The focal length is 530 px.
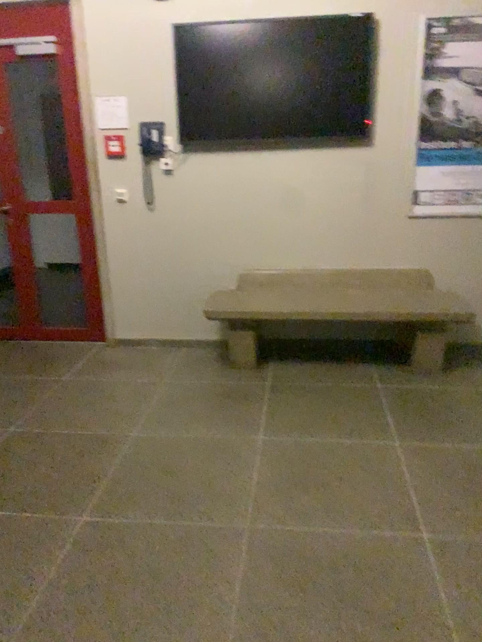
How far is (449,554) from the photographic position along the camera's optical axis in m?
1.94

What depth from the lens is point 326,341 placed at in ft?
12.5

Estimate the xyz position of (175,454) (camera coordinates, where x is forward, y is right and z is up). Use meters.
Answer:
(2.64, -0.32, -0.70)

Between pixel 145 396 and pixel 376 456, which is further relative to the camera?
pixel 145 396

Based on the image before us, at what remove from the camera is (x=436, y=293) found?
11.8 ft

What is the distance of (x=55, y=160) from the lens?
3922 millimetres

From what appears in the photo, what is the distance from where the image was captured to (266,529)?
2.10 metres

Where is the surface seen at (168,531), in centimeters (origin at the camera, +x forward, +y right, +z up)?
(211, -28, -86)

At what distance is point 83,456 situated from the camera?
2.64 meters

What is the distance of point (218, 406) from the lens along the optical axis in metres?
3.12

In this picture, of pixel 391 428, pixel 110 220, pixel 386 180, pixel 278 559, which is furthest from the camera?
pixel 110 220

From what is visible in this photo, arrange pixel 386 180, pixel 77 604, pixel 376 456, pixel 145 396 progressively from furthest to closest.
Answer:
1. pixel 386 180
2. pixel 145 396
3. pixel 376 456
4. pixel 77 604

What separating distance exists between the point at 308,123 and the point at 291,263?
954mm

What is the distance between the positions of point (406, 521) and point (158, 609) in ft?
3.33

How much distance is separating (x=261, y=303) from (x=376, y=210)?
103 centimetres

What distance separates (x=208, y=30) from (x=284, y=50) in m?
0.50

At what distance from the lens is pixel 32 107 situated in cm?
379

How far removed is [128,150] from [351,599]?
308cm

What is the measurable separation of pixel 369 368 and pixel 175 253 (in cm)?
160

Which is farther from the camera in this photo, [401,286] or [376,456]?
[401,286]

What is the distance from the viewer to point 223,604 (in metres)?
1.76

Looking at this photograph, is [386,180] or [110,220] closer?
[386,180]

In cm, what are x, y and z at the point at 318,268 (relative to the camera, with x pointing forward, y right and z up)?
(381, 56, 33)
